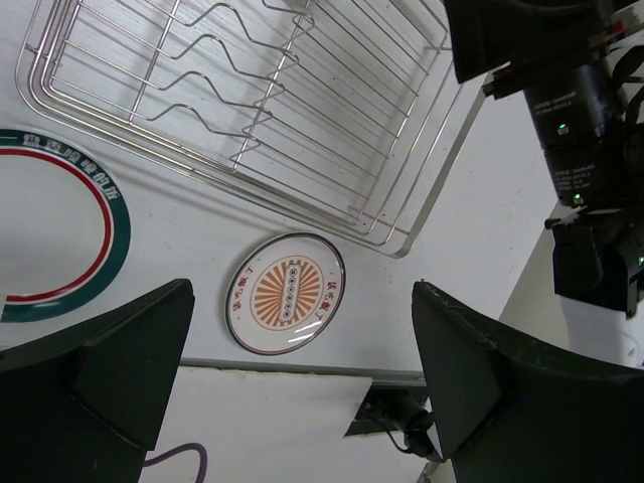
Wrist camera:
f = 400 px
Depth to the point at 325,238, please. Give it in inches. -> The point at 325,238 sits about 21.6in away.
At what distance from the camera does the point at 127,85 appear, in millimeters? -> Roughly 361mm from the viewpoint.
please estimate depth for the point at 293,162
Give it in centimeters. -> Its depth is about 48.2cm.
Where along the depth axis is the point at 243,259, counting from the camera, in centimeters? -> Maybe 49.1cm.
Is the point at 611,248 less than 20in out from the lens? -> Yes.
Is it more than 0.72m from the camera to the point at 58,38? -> No.
